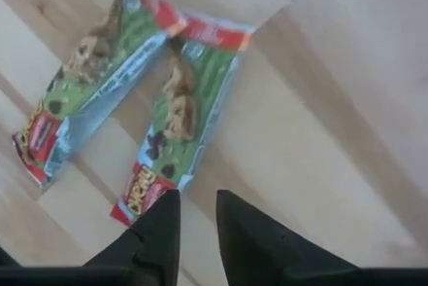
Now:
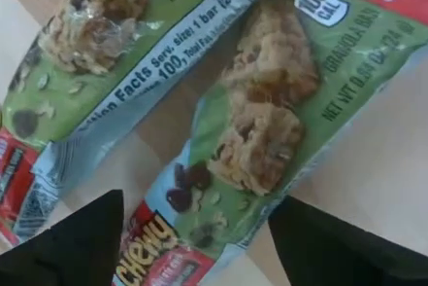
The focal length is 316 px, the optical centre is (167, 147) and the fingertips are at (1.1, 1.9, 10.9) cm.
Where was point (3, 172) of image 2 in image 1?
[41, 134]
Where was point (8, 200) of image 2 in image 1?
[42, 151]
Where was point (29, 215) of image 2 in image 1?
[53, 161]
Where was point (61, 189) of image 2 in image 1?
[70, 145]
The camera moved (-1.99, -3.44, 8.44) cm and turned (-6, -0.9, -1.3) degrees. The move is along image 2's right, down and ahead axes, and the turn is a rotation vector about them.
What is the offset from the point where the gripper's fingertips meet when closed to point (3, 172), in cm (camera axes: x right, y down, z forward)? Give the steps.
Same point in image 1: (41, 134)
Lens distortion: small
Without the rotation = (41, 134) rotated by (6, 0.9, 1.3) degrees = (46, 98)
Disparity in y = 98 − 172 = -74 px
Pixels from centre = 98 − 147 = -49 px
Depth = (focal length × move down − pixels from centre × move ahead) / disparity = (316 × (-3.44) − (-49) × 8.44) / (-74) = (-1087.04 − (-413.56)) / (-74) = -673.48 / (-74) = 9.1 cm
Right of the camera = (x − centre x) × depth / focal length = (3 − 167) × 9.1 / 316 = -4.7 cm
Down from the camera = (y − centre y) × depth / focal length = (172 − 147) × 9.1 / 316 = 0.7 cm
From the fingertips = (right, down, depth) − fingertips = (-4.7, 0.7, 9.1) − (1.1, 1.9, 10.9) = (-5.8, -1.2, -1.8) cm
Would closing now pinch that exact spot? no
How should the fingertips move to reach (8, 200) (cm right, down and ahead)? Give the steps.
Same point in image 1: (42, 151)
Lens distortion: small
Without the rotation = (42, 151) rotated by (6, 0.9, 1.3) degrees = (47, 115)
Disparity in y = 115 − 200 = -85 px
Pixels from centre = 115 − 147 = -32 px
Depth = (focal length × move down − pixels from centre × move ahead) / disparity = (316 × (-3.44) − (-32) × 8.44) / (-85) = (-1087.04 − (-270.08)) / (-85) = -816.96 / (-85) = 9.6 cm
Right of the camera = (x − centre x) × depth / focal length = (8 − 167) × 9.6 / 316 = -4.8 cm
Down from the camera = (y − centre y) × depth / focal length = (200 − 147) × 9.6 / 316 = 1.6 cm
From the fingertips = (right, down, depth) − fingertips = (-4.8, 1.6, 9.6) − (1.1, 1.9, 10.9) = (-5.9, -0.3, -1.3) cm
Would closing now pinch that exact spot? no
